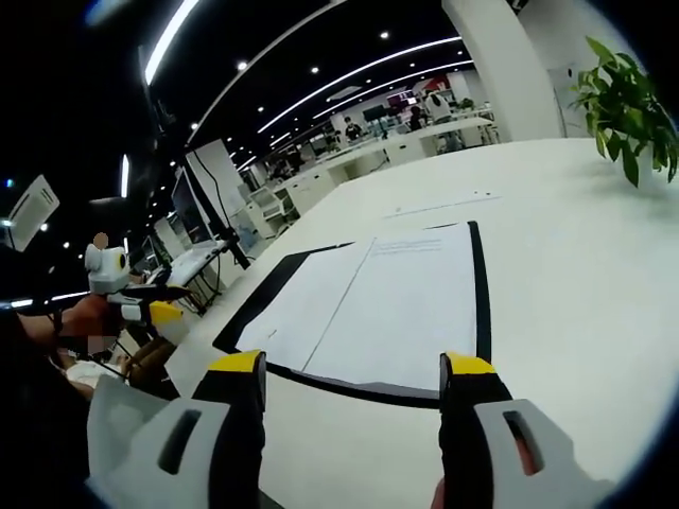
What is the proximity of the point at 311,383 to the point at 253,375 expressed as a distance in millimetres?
146

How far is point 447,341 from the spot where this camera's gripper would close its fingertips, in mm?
119

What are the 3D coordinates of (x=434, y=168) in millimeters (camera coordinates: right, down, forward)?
(327, -345, 752)

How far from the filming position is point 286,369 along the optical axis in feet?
0.864

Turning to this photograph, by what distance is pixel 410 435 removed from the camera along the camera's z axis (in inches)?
5.60

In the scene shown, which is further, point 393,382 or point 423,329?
point 423,329

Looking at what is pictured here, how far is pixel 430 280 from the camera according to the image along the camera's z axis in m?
0.282

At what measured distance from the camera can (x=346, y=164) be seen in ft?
9.937

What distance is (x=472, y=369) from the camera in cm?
10.7

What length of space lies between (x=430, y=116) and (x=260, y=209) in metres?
3.728

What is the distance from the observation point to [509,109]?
1549 millimetres

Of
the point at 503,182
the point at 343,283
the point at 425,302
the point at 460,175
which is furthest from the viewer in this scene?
the point at 460,175

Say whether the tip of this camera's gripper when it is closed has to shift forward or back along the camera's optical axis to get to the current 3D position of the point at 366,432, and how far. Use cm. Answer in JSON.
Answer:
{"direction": "forward", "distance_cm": 3.4}

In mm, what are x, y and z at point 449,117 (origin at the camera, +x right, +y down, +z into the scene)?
(1977, -2775, 3400)

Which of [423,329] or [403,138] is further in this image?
[403,138]

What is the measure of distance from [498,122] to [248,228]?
14.485ft

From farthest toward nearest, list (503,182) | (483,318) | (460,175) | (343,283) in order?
(460,175)
(503,182)
(343,283)
(483,318)

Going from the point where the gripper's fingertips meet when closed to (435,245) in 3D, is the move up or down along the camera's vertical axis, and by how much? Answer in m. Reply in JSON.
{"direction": "up", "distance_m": 0.084}

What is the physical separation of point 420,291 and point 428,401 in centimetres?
14.2

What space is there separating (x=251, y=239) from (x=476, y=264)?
4042 millimetres

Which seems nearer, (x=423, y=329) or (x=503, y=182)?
(x=423, y=329)

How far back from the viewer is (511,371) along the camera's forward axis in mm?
143

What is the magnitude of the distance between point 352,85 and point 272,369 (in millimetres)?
6803

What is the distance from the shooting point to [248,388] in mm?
98

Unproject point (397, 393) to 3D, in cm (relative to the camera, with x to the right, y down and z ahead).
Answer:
(4.6, 12.6, 18.0)

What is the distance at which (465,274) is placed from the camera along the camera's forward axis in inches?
10.26

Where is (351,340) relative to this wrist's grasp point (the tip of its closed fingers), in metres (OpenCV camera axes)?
(0.001, 0.035, 0.128)
